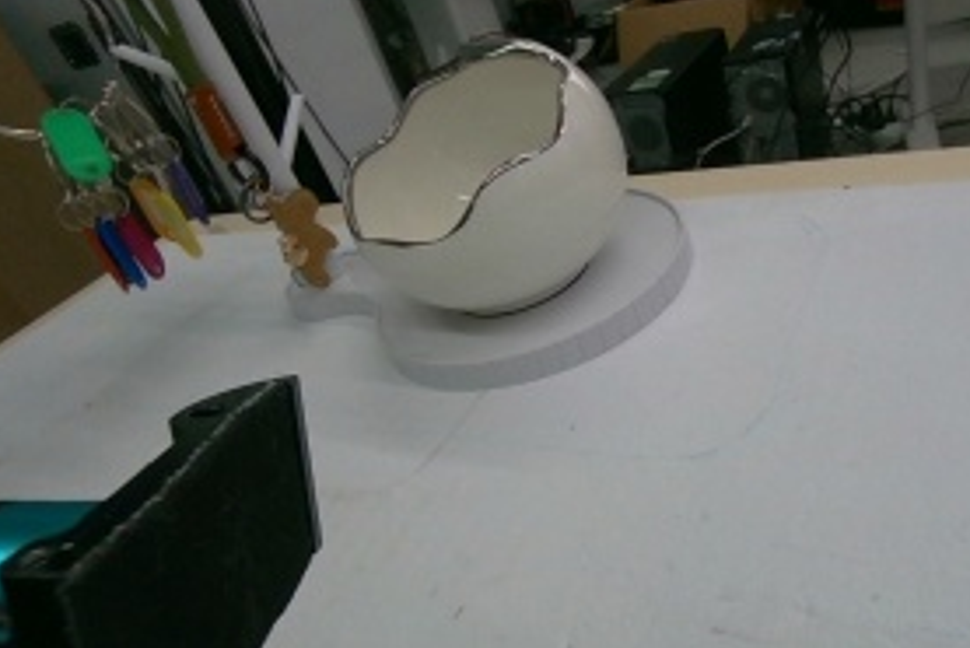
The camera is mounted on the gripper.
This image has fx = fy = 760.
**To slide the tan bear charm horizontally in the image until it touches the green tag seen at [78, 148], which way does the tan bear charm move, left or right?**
left

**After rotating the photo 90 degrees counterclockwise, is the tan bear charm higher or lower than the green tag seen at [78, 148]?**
higher

